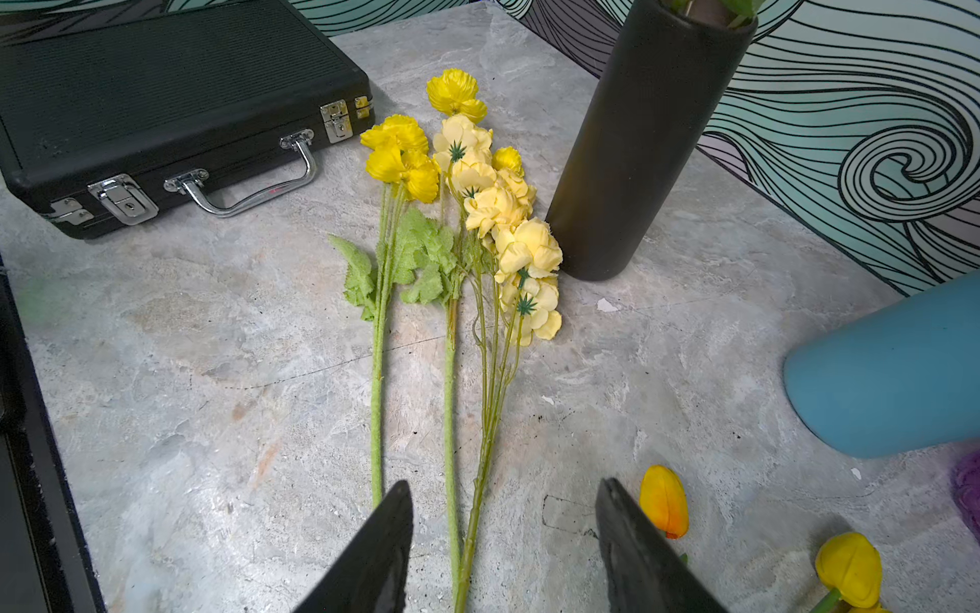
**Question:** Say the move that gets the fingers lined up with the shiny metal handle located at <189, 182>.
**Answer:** 28.9 cm left; 4.0 cm up

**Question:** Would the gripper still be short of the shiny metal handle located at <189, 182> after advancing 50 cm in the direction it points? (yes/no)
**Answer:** no

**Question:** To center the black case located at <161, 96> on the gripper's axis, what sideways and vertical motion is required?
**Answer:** 31.4 cm left; 10.6 cm up

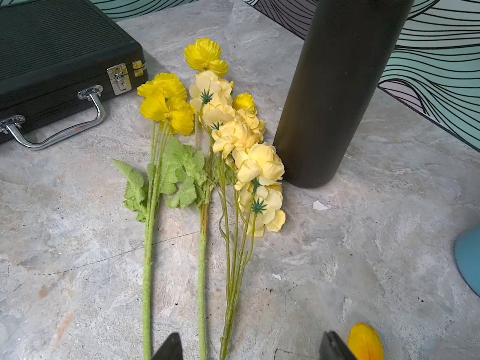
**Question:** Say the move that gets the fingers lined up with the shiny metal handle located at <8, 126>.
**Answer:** 30.3 cm left; 2.9 cm up

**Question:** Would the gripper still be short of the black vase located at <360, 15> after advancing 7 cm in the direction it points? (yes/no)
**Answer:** yes

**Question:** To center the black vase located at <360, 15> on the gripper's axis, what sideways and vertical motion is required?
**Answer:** 8.9 cm right; 12.4 cm up

